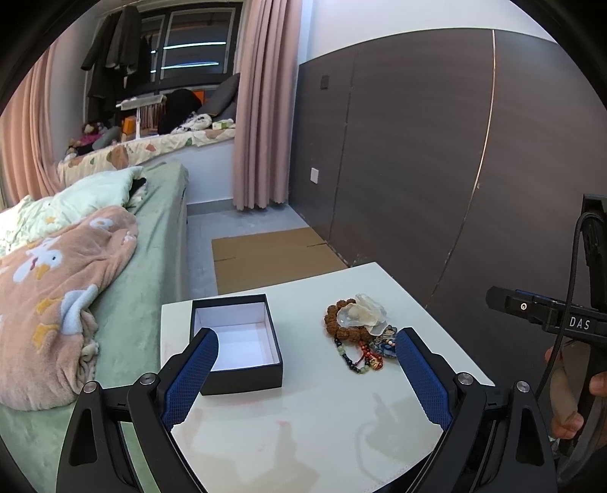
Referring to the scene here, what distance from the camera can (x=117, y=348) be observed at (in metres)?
0.26

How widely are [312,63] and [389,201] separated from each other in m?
1.13

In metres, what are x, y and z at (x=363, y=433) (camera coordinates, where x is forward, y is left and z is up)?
(0.214, -0.068, -0.197)

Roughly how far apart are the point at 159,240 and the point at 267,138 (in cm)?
119.6

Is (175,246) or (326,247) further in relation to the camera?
(326,247)

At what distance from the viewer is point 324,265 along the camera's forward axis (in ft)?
4.09

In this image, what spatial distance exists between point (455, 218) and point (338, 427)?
0.68 meters

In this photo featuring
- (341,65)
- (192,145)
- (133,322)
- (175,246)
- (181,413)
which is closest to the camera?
(181,413)

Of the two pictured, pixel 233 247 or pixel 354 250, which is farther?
pixel 233 247

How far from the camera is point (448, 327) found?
694 millimetres

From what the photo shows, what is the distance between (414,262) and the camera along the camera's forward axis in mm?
815

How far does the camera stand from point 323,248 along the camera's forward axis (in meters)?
1.39

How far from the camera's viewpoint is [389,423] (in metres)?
0.22

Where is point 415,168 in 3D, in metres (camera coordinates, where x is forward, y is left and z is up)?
(0.722, -0.394, 0.343)

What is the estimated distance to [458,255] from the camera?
0.63m

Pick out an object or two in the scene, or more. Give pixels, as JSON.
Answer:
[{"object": "peach duck-print blanket", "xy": [57, 296]}, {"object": "brown beaded bracelet", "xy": [342, 322]}]

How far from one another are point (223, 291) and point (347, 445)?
0.92 m

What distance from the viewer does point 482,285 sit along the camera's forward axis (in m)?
0.56
